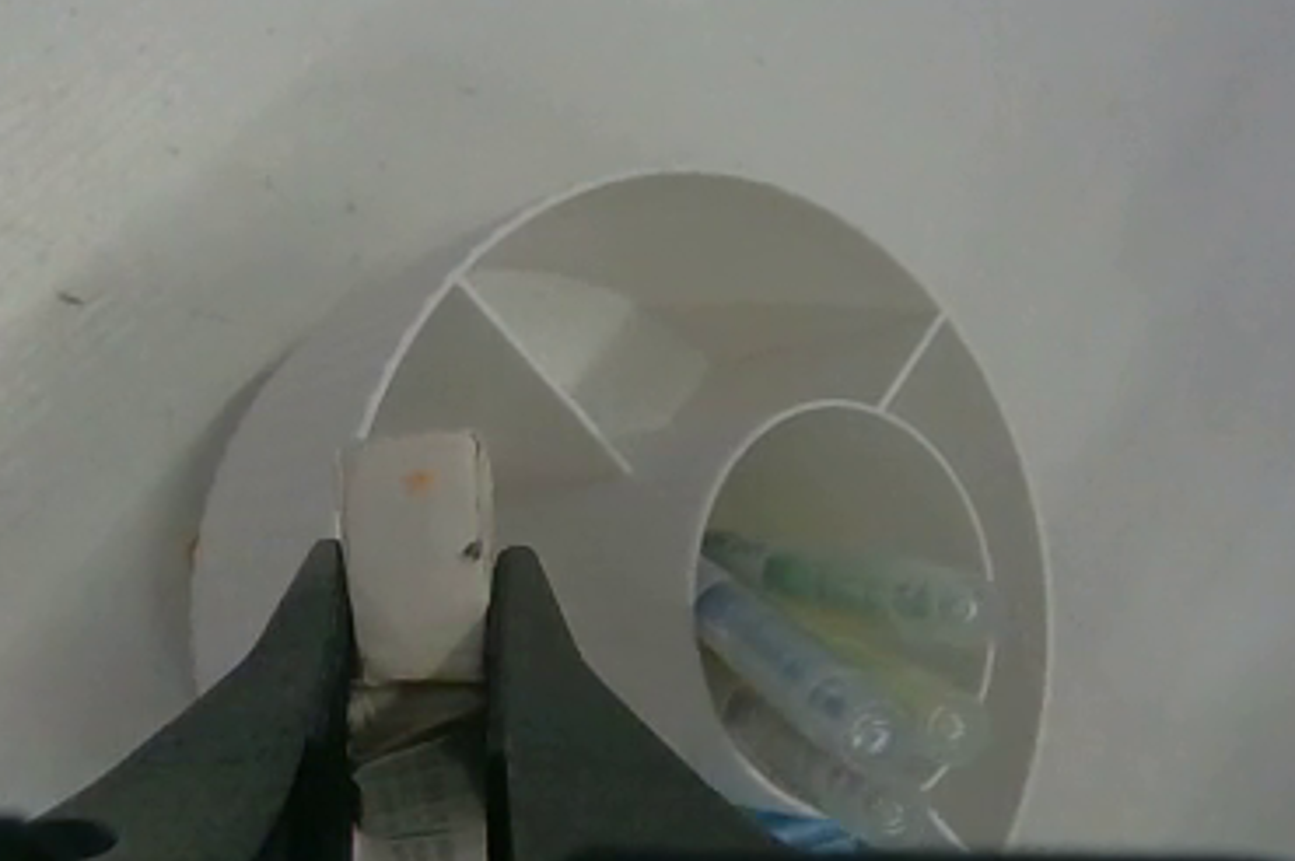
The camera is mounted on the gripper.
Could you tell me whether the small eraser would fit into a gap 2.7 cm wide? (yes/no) Yes
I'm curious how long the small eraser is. 2.3 cm
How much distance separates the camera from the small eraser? 12.6 cm
